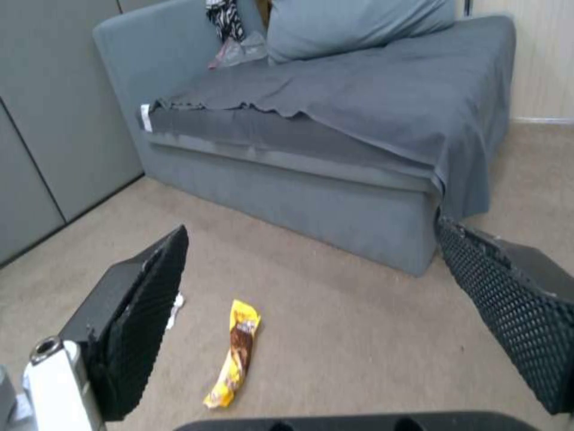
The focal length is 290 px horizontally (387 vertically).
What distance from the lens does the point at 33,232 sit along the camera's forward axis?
1.247 m

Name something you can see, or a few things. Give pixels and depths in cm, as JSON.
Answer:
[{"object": "yellow wrapper", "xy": [234, 354], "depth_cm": 61.2}]

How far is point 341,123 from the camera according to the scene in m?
0.637

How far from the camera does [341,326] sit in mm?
659

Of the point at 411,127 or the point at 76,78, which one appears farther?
the point at 76,78

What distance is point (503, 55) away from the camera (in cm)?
77.7

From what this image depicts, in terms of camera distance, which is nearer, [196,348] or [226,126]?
[196,348]

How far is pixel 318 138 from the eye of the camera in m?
0.685

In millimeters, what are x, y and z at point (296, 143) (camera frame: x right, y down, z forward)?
(24, -144, 737)

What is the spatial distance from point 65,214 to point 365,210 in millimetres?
1345

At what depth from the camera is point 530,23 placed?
974mm

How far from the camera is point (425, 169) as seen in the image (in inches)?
21.39

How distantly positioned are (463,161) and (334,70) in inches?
19.15

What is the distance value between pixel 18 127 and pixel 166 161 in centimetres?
55.7

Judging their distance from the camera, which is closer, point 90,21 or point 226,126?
point 226,126

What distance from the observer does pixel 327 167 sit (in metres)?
0.705

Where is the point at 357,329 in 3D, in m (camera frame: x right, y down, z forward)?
(0.154, 0.179, 0.643)

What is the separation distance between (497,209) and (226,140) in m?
0.785
